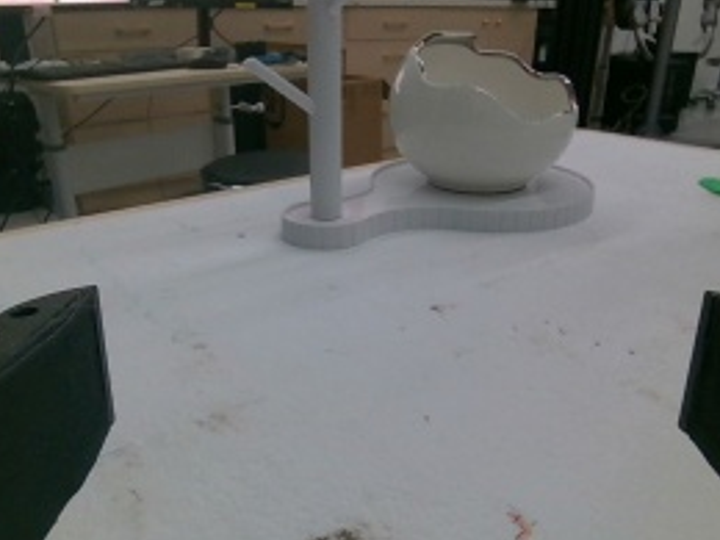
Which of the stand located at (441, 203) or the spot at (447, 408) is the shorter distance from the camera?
the spot at (447, 408)
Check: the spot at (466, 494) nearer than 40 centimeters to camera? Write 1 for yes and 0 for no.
1
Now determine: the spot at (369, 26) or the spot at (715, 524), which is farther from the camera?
the spot at (369, 26)
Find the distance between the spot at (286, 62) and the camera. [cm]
174 centimeters
